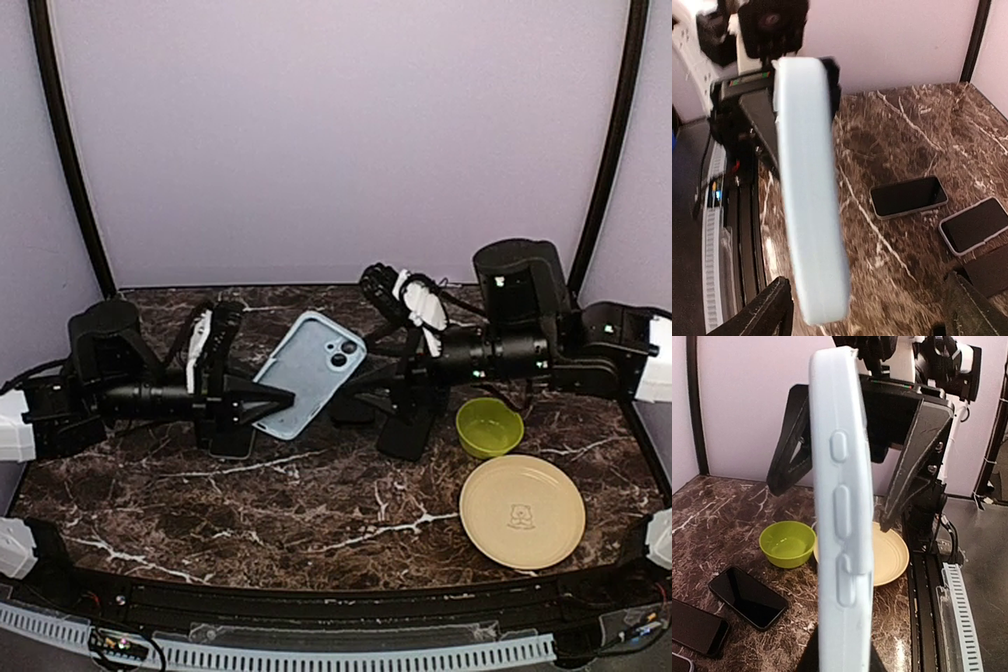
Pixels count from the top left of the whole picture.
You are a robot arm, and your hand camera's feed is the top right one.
the black phone at 908,196 left-right relation to gripper: right
fingertip-to-white-edged phone at 976,225 lateral offset: right 20.1 cm
TCP approach distance the black phone at 908,196: 32.8 cm
tool tip to the white-edged phone at 976,225 along axis: 26.4 cm
